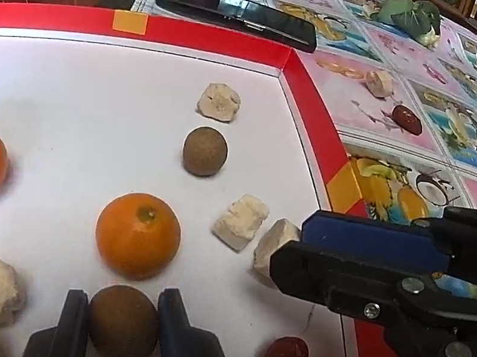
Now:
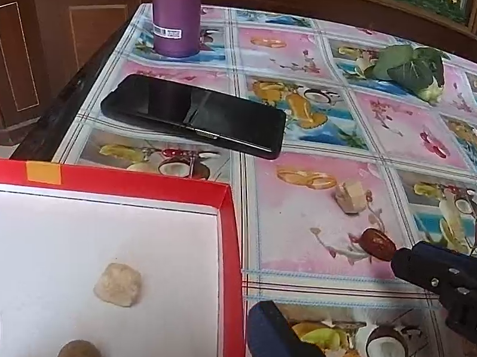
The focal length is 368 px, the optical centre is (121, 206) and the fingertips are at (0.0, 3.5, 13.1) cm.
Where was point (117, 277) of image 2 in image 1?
[221, 91]
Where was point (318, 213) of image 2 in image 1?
[354, 92]
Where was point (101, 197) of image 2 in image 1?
[180, 50]
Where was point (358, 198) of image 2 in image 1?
[387, 83]
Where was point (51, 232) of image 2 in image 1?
[139, 69]
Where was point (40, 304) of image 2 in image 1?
[144, 118]
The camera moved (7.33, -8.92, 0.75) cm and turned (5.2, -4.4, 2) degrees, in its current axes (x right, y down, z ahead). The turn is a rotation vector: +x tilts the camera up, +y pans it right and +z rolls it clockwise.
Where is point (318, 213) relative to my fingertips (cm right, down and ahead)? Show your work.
Same point in image 1: (354, 92)
Lens distortion: too large to triangulate
Estimated depth ≈ 24.9 cm
Right of the camera ≈ 14.8 cm
Down from the camera ≈ 0.5 cm
Offset = (right, down, depth) - fingertips = (14.8, 0.5, 24.9) - (0.0, 3.5, 13.1) = (14.8, -3.0, 11.8) cm
Is that point where the fingertips would close? no
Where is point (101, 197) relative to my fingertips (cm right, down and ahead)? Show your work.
Same point in image 1: (180, 50)
Lens distortion: too large to triangulate
Estimated depth ≈ 25.2 cm
Right of the camera = (x - centre x) * depth / focal length = (101 - 121) * 25.2 / 368 = -1.4 cm
Down from the camera = (y - centre y) * depth / focal length = (197 - 206) * 25.2 / 368 = -0.6 cm
Offset = (right, down, depth) - fingertips = (-1.4, -0.6, 25.2) - (0.0, 3.5, 13.1) = (-1.4, -4.1, 12.1) cm
Is that point where the fingertips would close? no
